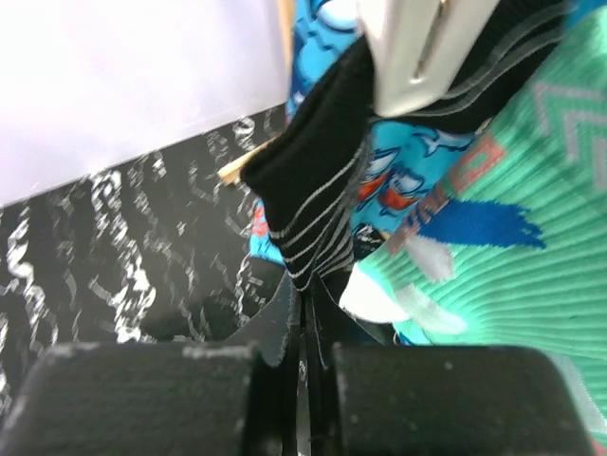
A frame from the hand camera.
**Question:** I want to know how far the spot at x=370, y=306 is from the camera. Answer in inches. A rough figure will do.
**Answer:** around 10 inches

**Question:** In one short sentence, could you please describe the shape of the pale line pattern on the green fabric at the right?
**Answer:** The pale lines form a zigzag shape.

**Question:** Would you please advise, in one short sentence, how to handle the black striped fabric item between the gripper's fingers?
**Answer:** Please hold it gently but firmly, and avoid tugging while its other end is still held.

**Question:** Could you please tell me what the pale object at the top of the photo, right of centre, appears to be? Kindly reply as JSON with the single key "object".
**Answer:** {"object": "white plastic clip"}

